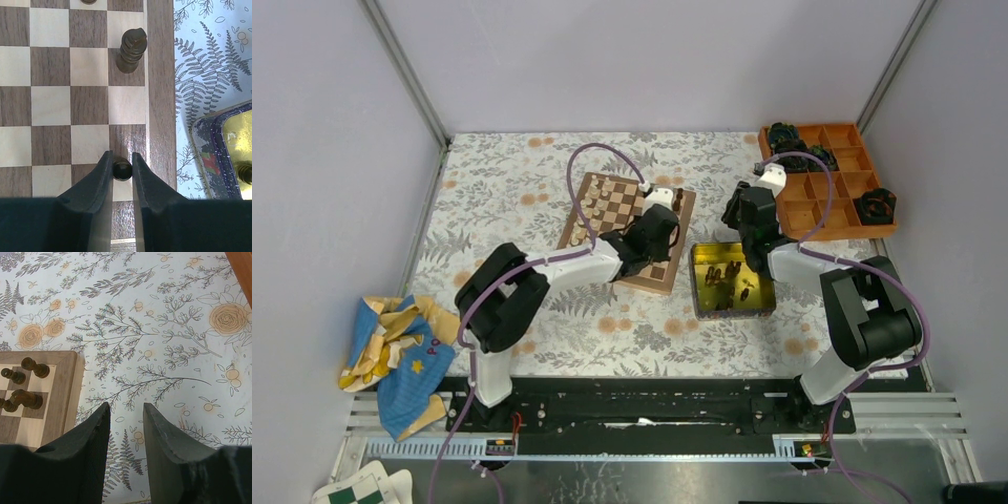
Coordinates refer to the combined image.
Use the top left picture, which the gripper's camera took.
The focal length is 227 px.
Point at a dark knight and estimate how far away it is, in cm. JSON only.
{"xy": [131, 50], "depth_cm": 13.8}
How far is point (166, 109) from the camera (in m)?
0.187
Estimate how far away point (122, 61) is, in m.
0.167
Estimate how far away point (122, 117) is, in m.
0.182
